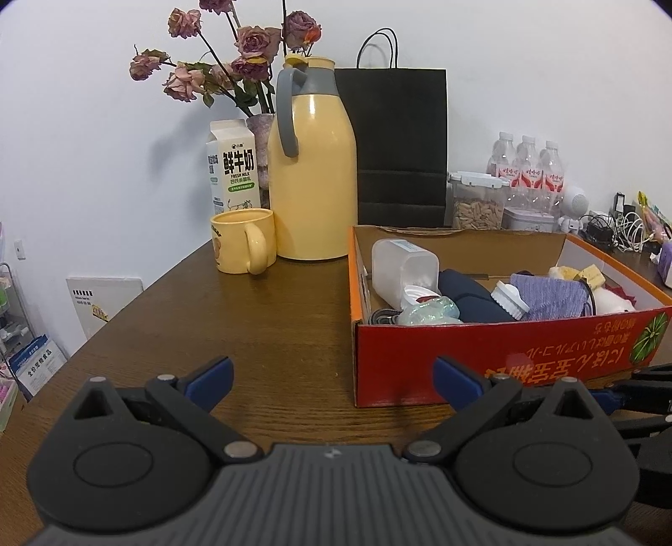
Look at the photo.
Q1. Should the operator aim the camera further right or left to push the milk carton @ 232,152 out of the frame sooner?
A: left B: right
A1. B: right

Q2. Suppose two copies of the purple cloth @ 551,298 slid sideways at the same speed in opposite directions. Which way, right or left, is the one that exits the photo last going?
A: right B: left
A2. B: left

